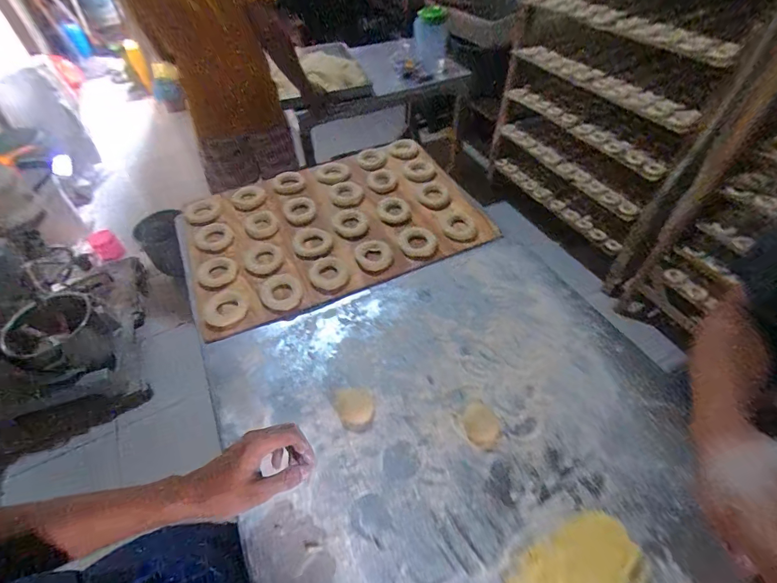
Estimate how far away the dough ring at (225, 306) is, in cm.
68.0
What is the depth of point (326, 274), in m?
0.72
